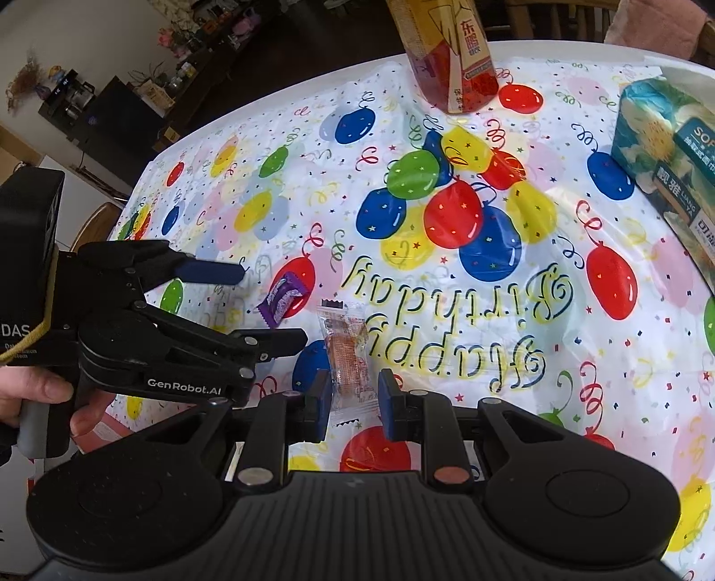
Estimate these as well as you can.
The surface at [180, 77] or the surface at [539, 82]: which one is nearer the camera? surface at [539, 82]
how far away is the surface at [519, 209] from the camera in this shot
(in cm) 19.3
Length of the straight line joining the surface at [492, 37] and the surface at [180, 77] (cm)? 241.5
Judging by depth only, is the surface at [534, 340] nearer to the viewer than the surface at [455, 450]? Answer yes or no. no
Compute the depth of the surface at [219, 78] in camera coordinates. (in cm) 234.3
Please determine how far apart the surface at [534, 340] and the surface at [219, 78] are. (in cm) 322.1
What distance separates the surface at [492, 37] from the camera (cm)? 124.1
Distance between the surface at [539, 82] and the surface at [519, 209] please
(in cm) 16.3
